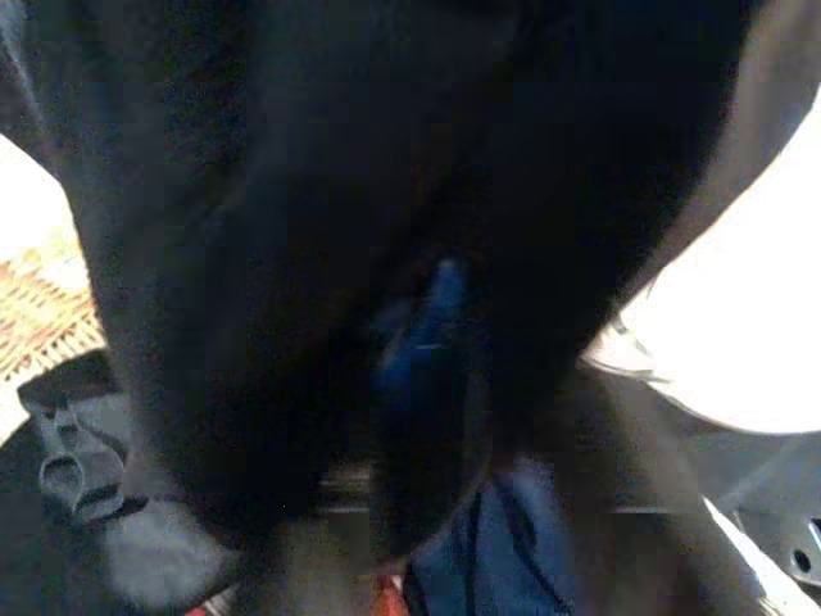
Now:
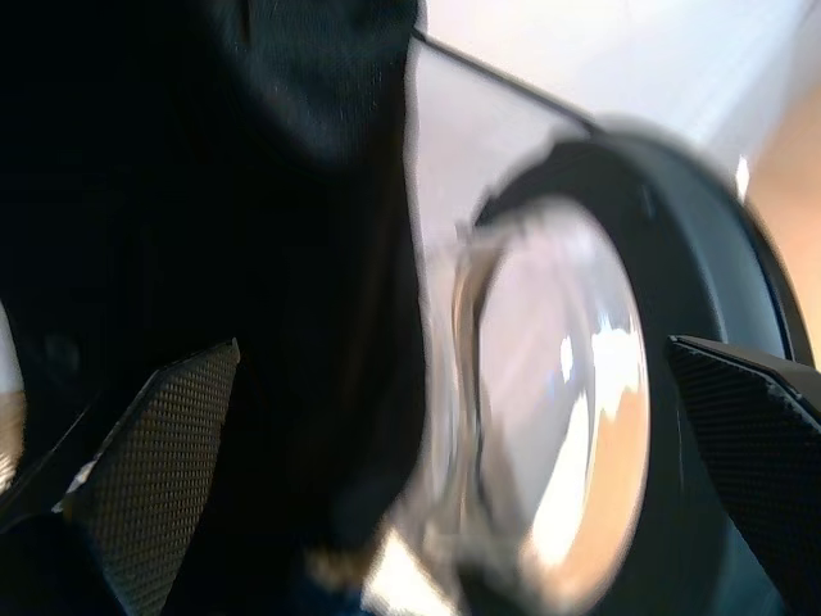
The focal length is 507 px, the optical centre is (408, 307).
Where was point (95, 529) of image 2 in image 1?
on the gripper
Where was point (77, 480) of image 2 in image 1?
on the gripper
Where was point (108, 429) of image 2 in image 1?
on the gripper
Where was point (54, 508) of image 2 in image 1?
on the gripper
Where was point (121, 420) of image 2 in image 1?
on the gripper
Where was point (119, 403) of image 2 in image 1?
on the gripper
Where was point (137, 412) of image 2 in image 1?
on the gripper
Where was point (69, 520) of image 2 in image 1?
on the gripper
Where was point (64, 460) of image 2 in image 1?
on the gripper
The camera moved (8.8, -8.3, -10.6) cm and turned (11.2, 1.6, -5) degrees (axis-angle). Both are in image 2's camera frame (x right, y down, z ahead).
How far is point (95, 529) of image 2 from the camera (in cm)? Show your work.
In image 1: it moves with the camera, so can't triangulate
Depth ≈ 6.0 cm
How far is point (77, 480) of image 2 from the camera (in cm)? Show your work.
In image 1: it moves with the camera, so can't triangulate
Depth ≈ 5.8 cm
